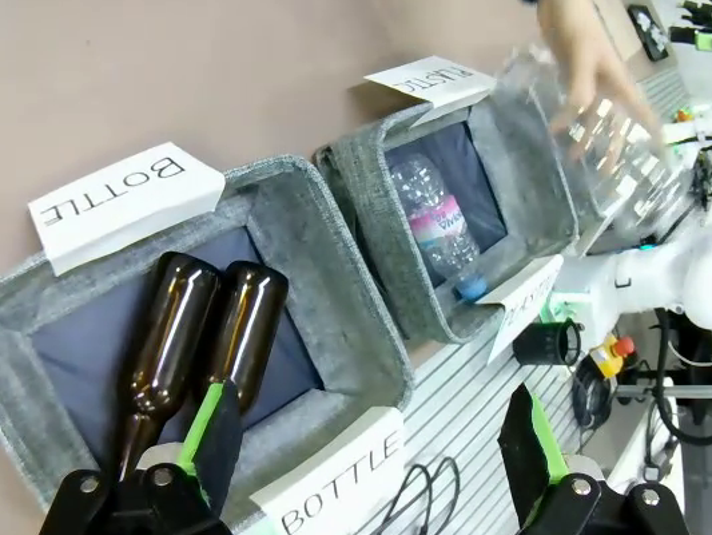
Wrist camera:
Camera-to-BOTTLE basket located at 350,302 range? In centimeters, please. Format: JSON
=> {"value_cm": 38.9}
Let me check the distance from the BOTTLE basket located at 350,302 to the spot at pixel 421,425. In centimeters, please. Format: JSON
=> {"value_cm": 35.2}
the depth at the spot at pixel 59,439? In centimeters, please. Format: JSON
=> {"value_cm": 29.0}
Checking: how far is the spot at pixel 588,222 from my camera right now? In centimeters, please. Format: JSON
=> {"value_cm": 62.8}
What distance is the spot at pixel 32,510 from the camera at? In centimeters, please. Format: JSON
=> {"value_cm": 28.1}
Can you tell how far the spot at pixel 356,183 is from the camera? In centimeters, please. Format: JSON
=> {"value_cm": 43.3}
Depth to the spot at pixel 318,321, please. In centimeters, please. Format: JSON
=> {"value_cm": 42.1}
